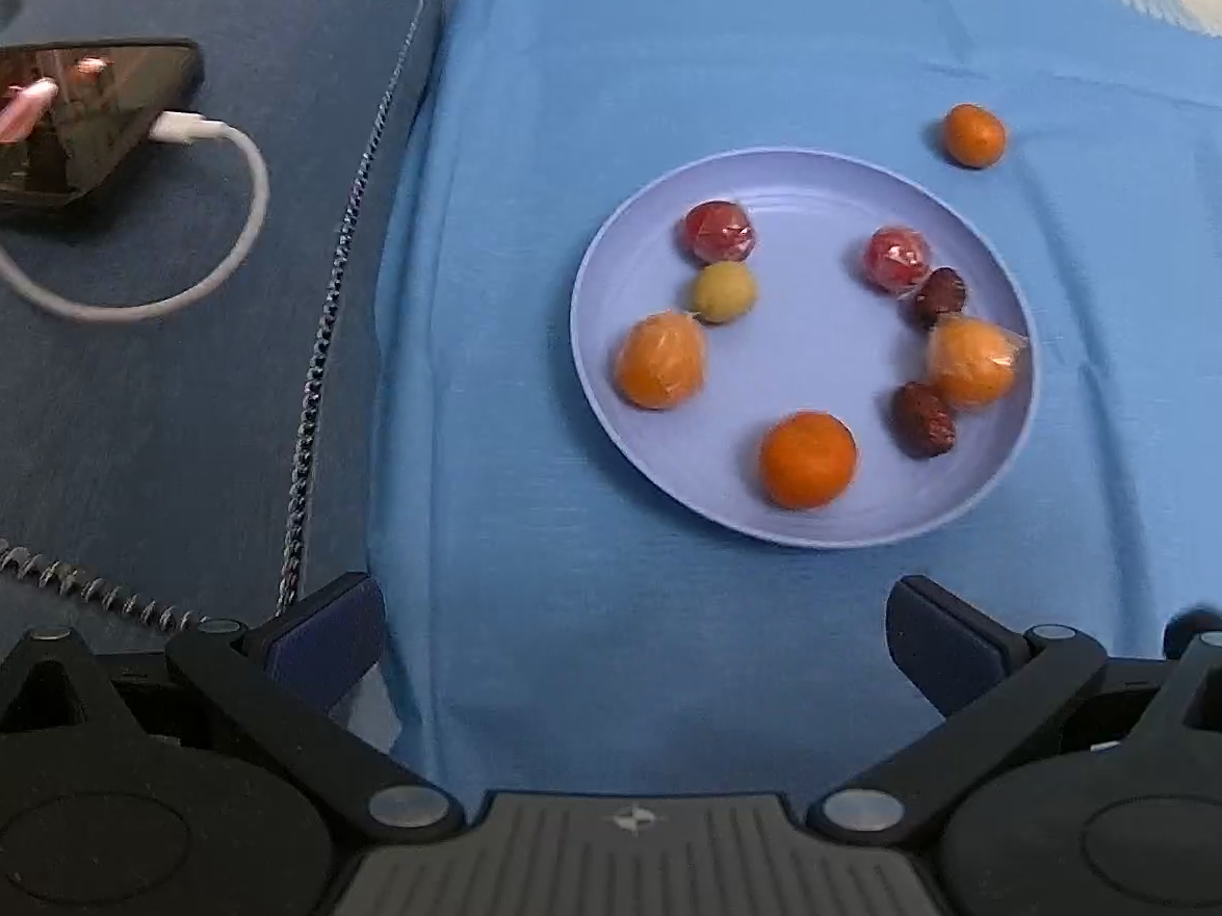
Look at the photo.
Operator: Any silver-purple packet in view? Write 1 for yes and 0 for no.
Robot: 0
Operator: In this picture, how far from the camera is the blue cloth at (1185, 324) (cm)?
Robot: 34 cm
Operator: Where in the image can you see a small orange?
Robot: (973, 134)
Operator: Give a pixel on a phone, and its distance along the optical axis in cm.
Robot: (30, 127), 18 cm
